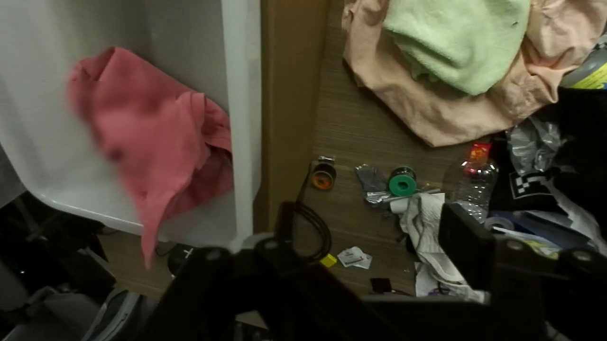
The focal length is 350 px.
Q1. How far is the point at (144,269) from where the picture was taken?
Options: 57 cm | 116 cm
A1. 116 cm

Q2. Let me know the depth of the point at (95,157).
Options: 23 cm | 43 cm | 82 cm | 156 cm
A2. 43 cm

Q3. Of the two, the point at (288,120) and the point at (416,255), which one is farther back?
Options: the point at (416,255) | the point at (288,120)
A3. the point at (416,255)

